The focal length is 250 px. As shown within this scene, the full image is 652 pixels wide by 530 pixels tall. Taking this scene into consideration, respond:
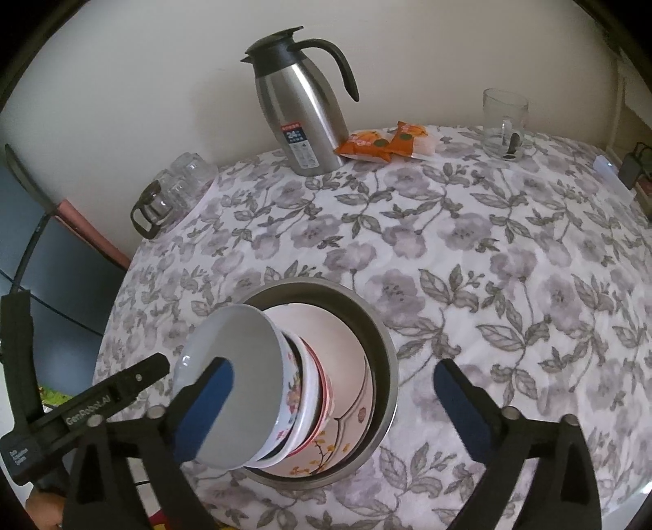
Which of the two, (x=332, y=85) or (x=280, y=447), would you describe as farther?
(x=332, y=85)

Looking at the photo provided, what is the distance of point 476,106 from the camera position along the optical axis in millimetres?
366

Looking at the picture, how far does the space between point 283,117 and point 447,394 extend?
421 mm

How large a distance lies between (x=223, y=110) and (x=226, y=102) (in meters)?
0.026

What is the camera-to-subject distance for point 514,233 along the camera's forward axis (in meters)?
0.260

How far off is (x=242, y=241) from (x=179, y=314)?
0.567ft

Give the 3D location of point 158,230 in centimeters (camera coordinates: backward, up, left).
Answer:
(-53.7, 15.0, 45.7)

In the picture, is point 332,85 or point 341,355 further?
point 332,85

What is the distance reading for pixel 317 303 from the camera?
28.2cm

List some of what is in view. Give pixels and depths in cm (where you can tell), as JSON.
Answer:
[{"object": "steel thermos jug", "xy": [301, 110], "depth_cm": 32.3}, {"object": "pinkish plate", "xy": [350, 383], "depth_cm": 22.7}, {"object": "white bowl", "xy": [240, 359], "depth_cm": 17.1}, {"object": "floral bowl", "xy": [290, 391], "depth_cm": 12.7}, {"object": "steel basin", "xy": [382, 347], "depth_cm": 22.6}, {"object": "glass mug", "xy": [506, 122]}]

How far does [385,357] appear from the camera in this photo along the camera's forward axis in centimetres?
22.0

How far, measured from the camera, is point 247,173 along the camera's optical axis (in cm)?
53.2

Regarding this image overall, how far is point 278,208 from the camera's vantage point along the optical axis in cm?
42.0

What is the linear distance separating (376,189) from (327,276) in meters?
0.164

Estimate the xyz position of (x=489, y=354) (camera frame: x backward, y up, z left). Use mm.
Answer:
(-214, -69, -163)

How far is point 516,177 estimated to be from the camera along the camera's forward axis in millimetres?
294

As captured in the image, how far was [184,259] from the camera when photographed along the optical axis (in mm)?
451

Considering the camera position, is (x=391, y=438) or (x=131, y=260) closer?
(x=391, y=438)
